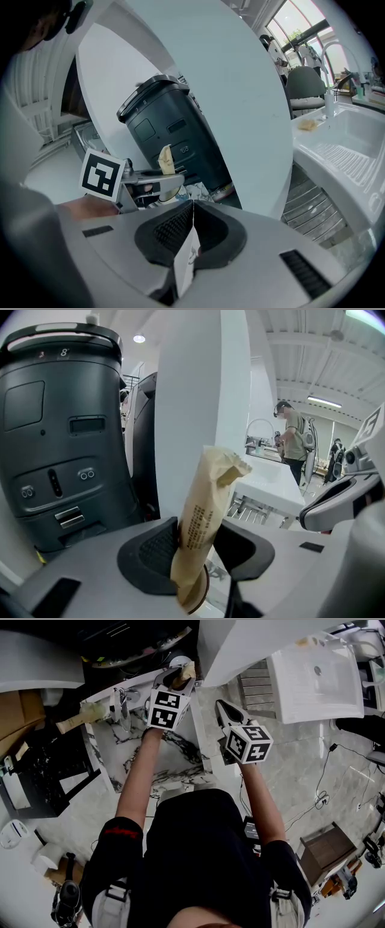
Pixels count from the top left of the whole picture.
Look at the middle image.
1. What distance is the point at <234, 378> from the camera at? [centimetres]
17.6 cm
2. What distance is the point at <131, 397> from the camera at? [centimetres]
64.5 cm
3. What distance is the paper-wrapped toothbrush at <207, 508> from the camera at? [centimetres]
6.6 cm
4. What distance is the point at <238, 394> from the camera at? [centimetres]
20.6 cm
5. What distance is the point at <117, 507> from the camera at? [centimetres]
36.3 cm
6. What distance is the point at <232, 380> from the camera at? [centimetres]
17.3 cm
